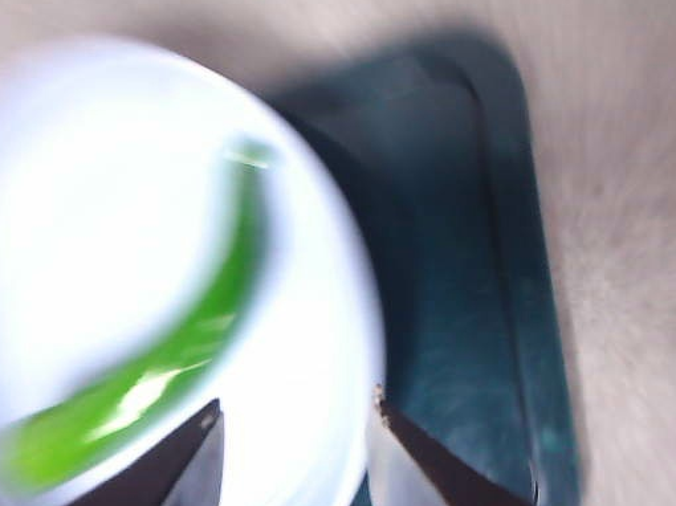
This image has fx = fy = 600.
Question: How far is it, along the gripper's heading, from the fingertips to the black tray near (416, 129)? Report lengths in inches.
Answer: 3.4

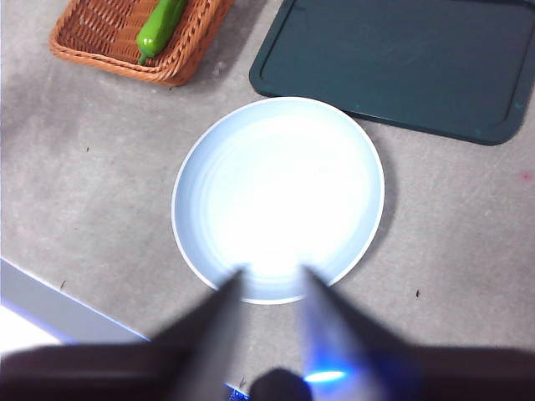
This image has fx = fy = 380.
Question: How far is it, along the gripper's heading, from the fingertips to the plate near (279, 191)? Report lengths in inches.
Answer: 9.5

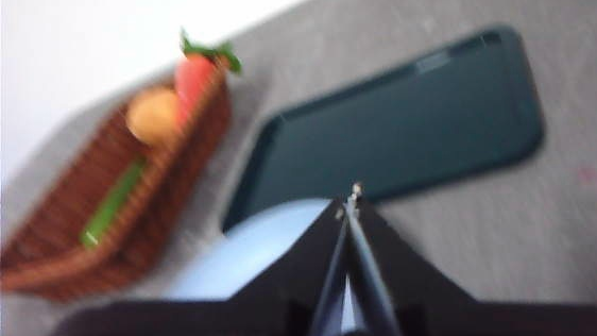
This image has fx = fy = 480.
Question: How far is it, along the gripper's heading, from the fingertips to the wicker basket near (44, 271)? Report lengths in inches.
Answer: 8.0

